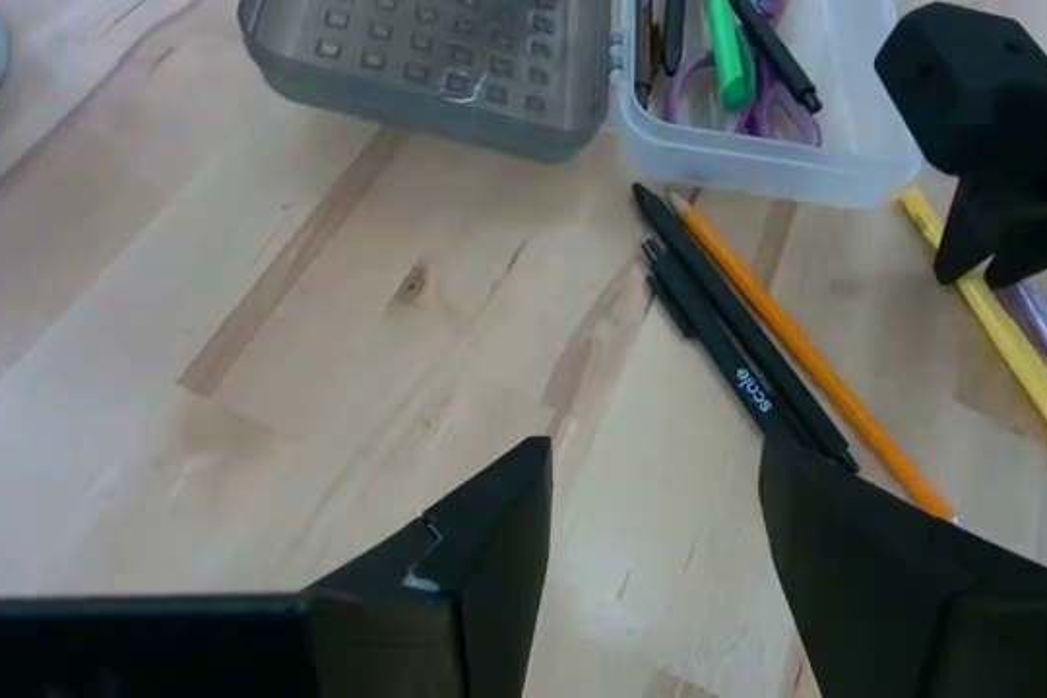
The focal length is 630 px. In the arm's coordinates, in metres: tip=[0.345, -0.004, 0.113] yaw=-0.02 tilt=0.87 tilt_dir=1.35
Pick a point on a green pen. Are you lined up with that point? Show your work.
Green pen: at (731, 49)
Where the gripper would land if it went straight down: (554, 570)
Offset right in the image ~ 0.066 m
Offset up in the image ~ 0.226 m
Image right, in the arm's axes = (cos(yaw), sin(yaw)) = (cos(-0.02), sin(-0.02)) = (1.000, -0.020)
Image up, in the arm's axes = (-sin(yaw), cos(yaw)) = (0.020, 1.000)
Move = offset right * image right + offset up * image up = 0.066 * (1.000, -0.020) + 0.226 * (0.020, 1.000) = (0.071, 0.225) m
Target = tip + move = (0.345, -0.004) + (0.071, 0.225) = (0.416, 0.221) m
Length of the move = sqrt(0.071**2 + 0.225**2) = 0.236 m
Lined up (within 0.02 m)? 0.236 >= 0.02, so no
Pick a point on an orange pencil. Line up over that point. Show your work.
Orange pencil: at (770, 311)
Where the gripper would land if it went straight down: (554, 570)
Offset right in the image ~ 0.083 m
Offset up in the image ~ 0.103 m
Image right, in the arm's axes = (cos(yaw), sin(yaw)) = (cos(-0.02), sin(-0.02)) = (1.000, -0.020)
Image up, in the arm's axes = (-sin(yaw), cos(yaw)) = (0.020, 1.000)
Move = offset right * image right + offset up * image up = 0.083 * (1.000, -0.020) + 0.103 * (0.020, 1.000) = (0.085, 0.101) m
Target = tip + move = (0.345, -0.004) + (0.085, 0.101) = (0.430, 0.097) m
Length of the move = sqrt(0.085**2 + 0.101**2) = 0.132 m
Already lined up (within 0.02 m)? 0.132 >= 0.02, so no
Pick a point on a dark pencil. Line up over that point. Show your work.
Dark pencil: at (809, 415)
Where the gripper would land if it went straight down: (554, 570)
Offset right in the image ~ 0.094 m
Offset up in the image ~ 0.058 m
Image right, in the arm's axes = (cos(yaw), sin(yaw)) = (cos(-0.02), sin(-0.02)) = (1.000, -0.020)
Image up, in the arm's axes = (-sin(yaw), cos(yaw)) = (0.020, 1.000)
Move = offset right * image right + offset up * image up = 0.094 * (1.000, -0.020) + 0.058 * (0.020, 1.000) = (0.095, 0.056) m
Target = tip + move = (0.345, -0.004) + (0.095, 0.056) = (0.440, 0.052) m
Length of the move = sqrt(0.095**2 + 0.056**2) = 0.110 m
Already lined up (within 0.02 m)? 0.110 >= 0.02, so no
